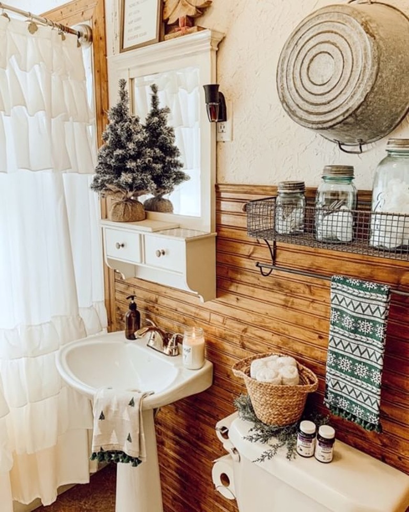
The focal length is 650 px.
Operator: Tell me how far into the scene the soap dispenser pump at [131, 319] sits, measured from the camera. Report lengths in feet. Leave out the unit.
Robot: 8.4
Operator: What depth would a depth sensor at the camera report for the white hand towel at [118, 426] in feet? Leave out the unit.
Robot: 7.0
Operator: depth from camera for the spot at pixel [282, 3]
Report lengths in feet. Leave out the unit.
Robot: 6.4
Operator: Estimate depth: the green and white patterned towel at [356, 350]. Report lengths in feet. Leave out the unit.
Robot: 6.0
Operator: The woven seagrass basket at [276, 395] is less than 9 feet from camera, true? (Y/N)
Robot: Y
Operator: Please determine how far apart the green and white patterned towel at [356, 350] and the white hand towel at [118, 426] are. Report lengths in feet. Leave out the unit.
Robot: 2.7
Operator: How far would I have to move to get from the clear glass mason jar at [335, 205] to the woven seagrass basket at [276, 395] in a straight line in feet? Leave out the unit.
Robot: 1.9
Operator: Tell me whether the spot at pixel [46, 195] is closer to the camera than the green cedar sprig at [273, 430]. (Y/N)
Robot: N
